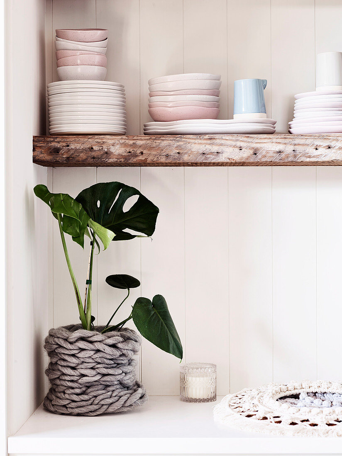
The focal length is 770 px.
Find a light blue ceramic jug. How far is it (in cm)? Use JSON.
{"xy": [249, 96], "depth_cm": 183.5}
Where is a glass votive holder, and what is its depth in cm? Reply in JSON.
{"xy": [198, 382], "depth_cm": 187.6}
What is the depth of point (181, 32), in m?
1.98
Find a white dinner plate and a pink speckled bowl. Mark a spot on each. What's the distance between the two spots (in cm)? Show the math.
White dinner plate: at (211, 121), depth ~ 182.8 cm
Pink speckled bowl: at (183, 113), depth ~ 184.4 cm
Difference in the image plane ~ 7.0 cm
Depth difference = 184.4 - 182.8 = 1.6 cm
Straight-line distance = sqrt(difference in the image plane**2 + depth difference**2) = sqrt(7.0**2 + 1.6**2) = 7.2 cm
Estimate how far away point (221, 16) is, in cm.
197.8
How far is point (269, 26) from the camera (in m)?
1.98
